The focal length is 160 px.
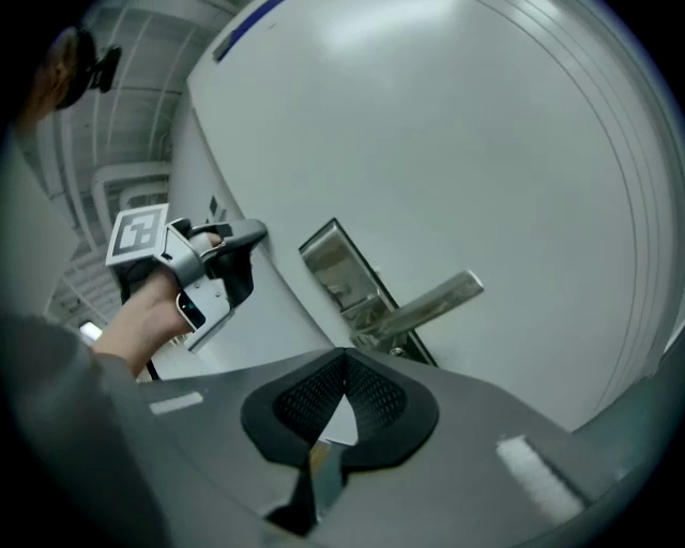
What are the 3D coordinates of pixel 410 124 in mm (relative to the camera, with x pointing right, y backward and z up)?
(68, -132, 155)

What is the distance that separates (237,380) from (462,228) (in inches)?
8.82

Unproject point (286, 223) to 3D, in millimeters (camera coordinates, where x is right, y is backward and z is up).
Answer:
(-88, -223, 68)

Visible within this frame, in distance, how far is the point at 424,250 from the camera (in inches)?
6.92

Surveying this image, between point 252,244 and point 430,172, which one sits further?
point 252,244

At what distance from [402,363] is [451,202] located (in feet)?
0.53

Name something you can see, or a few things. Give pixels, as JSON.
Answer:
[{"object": "key", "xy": [318, 471]}]

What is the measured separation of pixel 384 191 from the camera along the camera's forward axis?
167 millimetres

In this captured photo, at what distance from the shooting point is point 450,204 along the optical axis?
0.15 metres

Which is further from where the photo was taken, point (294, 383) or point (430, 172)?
point (430, 172)

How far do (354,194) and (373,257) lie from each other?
80 mm

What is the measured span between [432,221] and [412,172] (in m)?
0.06

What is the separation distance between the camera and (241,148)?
0.692ft

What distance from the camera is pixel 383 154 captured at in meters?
0.15

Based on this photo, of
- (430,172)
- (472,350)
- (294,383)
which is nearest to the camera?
(294,383)

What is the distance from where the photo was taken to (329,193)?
189 millimetres

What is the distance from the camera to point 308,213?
206mm

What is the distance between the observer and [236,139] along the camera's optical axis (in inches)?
8.27
